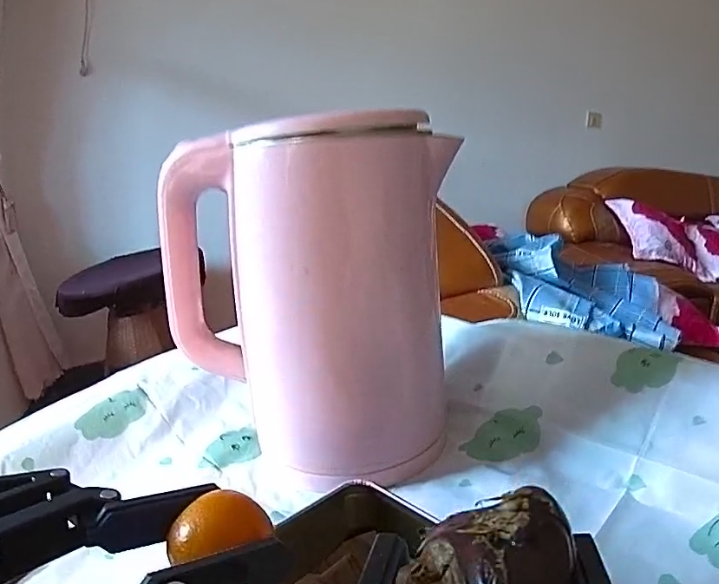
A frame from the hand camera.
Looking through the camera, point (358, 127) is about 0.3 m away.
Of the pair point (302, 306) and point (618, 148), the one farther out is point (618, 148).
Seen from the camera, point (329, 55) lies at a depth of 2.3 m.
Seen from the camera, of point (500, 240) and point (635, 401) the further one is point (500, 240).
